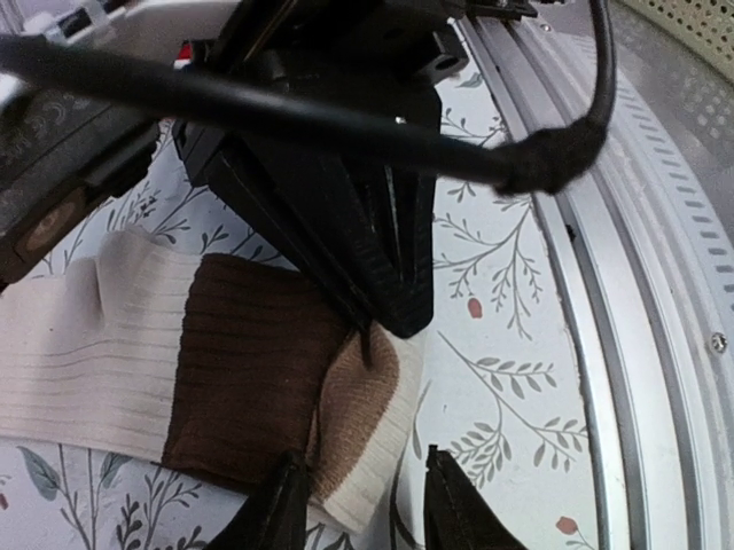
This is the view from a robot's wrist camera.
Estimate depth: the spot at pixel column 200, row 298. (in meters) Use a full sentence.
The distance from the camera to the spot at pixel column 200, row 298 is 0.136m.
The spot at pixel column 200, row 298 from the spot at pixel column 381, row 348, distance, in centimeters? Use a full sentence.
The real-world distance between the spot at pixel column 200, row 298 and the spot at pixel column 381, row 348 is approximately 7.1cm.
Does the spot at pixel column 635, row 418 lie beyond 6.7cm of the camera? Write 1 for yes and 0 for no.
1
